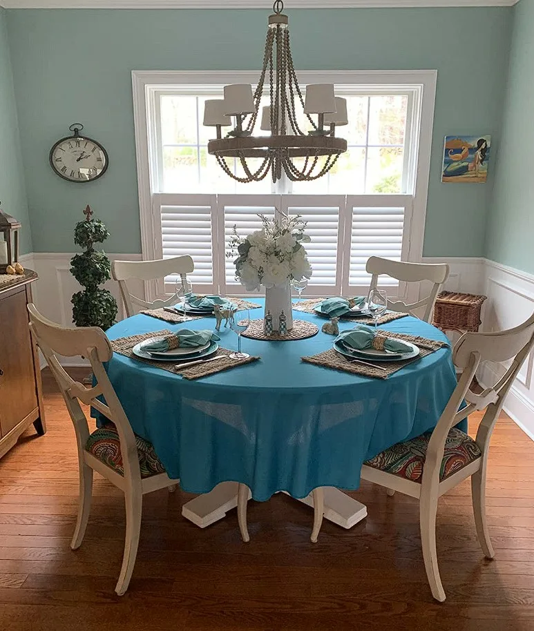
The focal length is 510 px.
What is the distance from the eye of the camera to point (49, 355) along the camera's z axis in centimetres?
184

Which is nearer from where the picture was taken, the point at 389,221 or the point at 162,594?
the point at 162,594

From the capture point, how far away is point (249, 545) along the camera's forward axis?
210cm

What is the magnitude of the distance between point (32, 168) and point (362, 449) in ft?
10.9

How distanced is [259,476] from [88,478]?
2.55ft

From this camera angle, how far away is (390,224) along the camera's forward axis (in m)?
3.79

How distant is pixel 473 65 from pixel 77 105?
2822 mm

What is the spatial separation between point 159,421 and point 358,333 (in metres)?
0.82

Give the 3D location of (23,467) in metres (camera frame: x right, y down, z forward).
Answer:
(-1.29, 0.81, 2.68)

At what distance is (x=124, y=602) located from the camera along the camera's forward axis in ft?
5.96

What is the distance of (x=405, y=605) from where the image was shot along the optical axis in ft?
5.93

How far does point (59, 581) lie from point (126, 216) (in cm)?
263

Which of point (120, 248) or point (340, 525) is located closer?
point (340, 525)

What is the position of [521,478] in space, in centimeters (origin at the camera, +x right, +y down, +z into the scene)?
(131, 84, 260)

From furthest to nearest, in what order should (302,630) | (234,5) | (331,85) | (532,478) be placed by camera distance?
(234,5) → (532,478) → (331,85) → (302,630)

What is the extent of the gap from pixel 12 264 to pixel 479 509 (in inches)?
107

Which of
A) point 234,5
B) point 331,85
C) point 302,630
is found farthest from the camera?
point 234,5

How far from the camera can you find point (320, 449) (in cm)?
170

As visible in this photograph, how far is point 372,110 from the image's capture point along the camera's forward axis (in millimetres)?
3744

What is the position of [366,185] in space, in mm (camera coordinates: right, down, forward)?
(758, -993, 3857)

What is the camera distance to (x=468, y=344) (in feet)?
4.93

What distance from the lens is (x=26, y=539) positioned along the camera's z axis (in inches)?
84.6

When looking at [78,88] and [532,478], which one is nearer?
[532,478]
